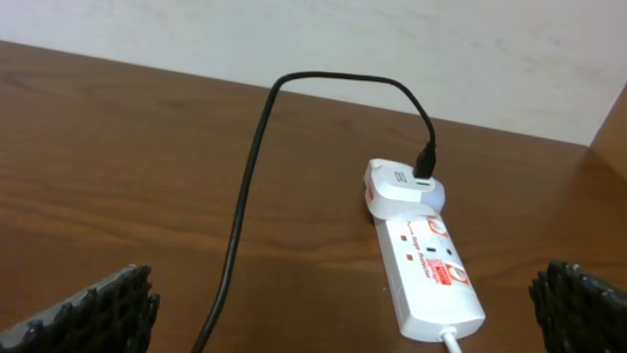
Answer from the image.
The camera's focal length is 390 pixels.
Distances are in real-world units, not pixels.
Measured point to point, pixel (25, 7) and pixel (256, 334) are 55.6 centimeters apart.
Measured point to point, pixel (451, 79) and pixel (154, 201) are 47.3 centimeters apart.
Measured point to point, pixel (592, 330) and pixel (31, 264) are 32.8 centimeters apart.
The camera sees pixel (31, 264) at a depth of 28.4 centimeters.
The camera's distance to pixel (154, 201) comes out to 35.6 centimeters.
From where the picture was taken, pixel (451, 79) is about 60.5 centimeters away.
